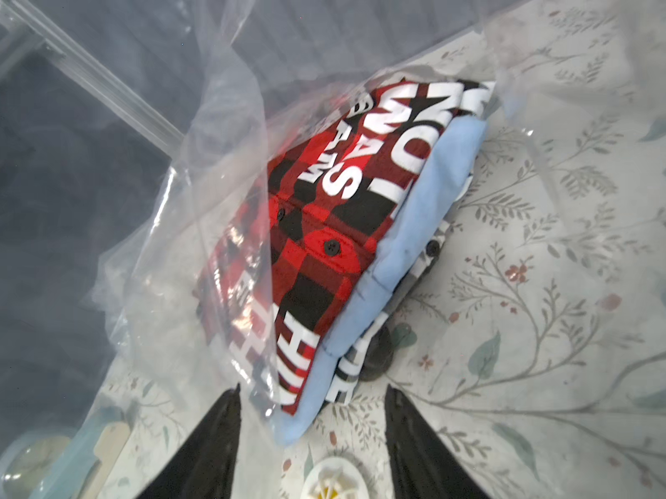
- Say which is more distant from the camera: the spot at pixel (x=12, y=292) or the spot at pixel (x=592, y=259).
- the spot at pixel (x=12, y=292)
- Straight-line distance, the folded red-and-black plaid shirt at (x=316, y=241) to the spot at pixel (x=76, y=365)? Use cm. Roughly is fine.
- ~57 cm
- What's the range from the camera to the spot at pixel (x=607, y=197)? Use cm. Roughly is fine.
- ~20 cm
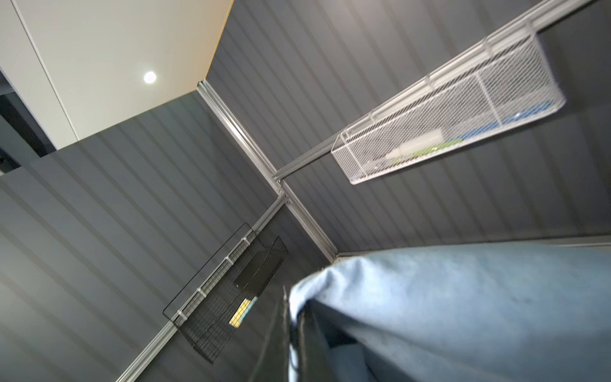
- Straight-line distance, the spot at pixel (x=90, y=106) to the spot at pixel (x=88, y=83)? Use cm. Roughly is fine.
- ~8 cm
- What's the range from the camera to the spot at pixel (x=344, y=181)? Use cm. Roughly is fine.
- ~77 cm
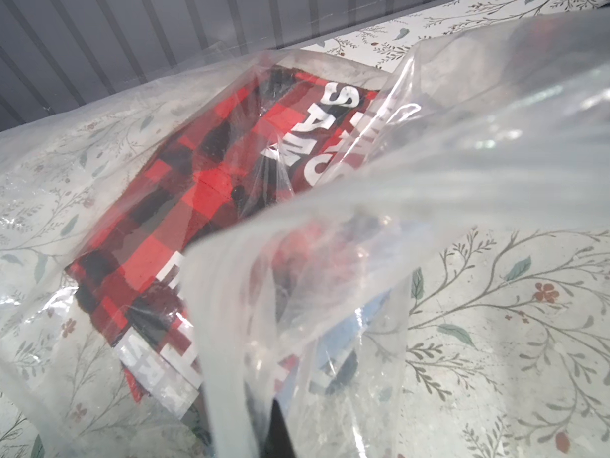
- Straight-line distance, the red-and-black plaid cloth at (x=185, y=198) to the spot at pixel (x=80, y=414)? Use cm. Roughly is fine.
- ~19 cm
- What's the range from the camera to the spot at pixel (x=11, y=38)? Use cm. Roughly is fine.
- ~40 cm
